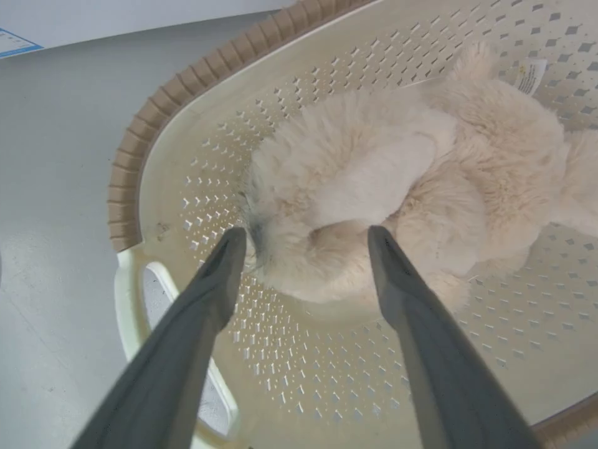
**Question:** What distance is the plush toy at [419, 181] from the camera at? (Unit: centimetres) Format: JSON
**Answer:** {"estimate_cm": 15.0}

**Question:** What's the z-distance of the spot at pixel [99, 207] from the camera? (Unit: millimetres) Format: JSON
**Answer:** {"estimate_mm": 302}

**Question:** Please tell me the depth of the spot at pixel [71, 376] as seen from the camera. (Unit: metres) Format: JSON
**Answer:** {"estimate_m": 0.336}

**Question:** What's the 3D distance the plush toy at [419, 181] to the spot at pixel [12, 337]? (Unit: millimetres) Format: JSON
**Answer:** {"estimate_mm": 438}

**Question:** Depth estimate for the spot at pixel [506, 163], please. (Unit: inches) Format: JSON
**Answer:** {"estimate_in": 6.0}

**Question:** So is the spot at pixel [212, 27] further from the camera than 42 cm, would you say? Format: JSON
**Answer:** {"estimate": false}

